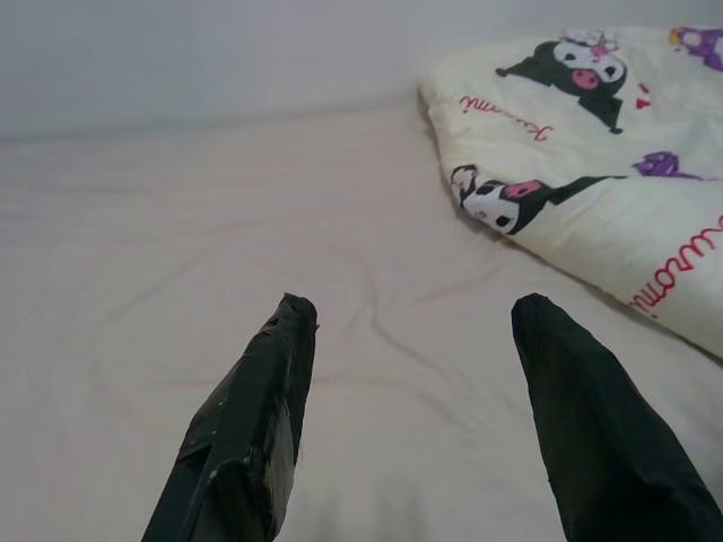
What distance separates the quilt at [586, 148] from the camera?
Somewhere near 26 inches.
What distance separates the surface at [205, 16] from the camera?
Somewhere near 31 inches.
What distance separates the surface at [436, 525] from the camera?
Somewhere near 15 inches.
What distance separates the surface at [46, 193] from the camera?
Somewhere near 31 inches.
